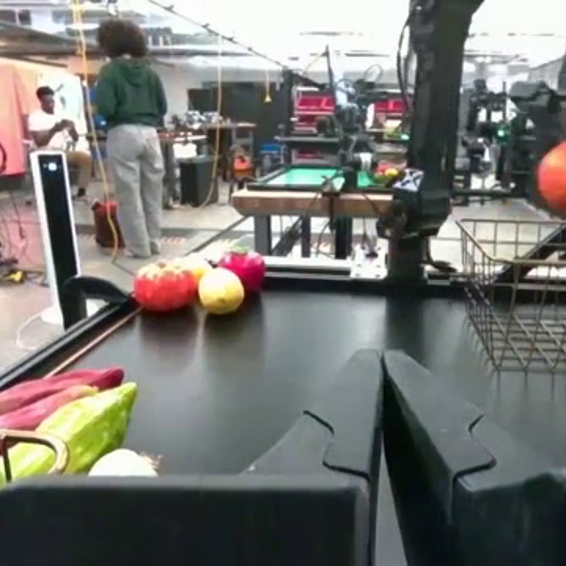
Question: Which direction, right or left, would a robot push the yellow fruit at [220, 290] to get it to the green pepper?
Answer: left

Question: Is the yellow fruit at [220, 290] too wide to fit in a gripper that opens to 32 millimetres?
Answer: yes

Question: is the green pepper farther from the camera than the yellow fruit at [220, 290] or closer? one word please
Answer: closer

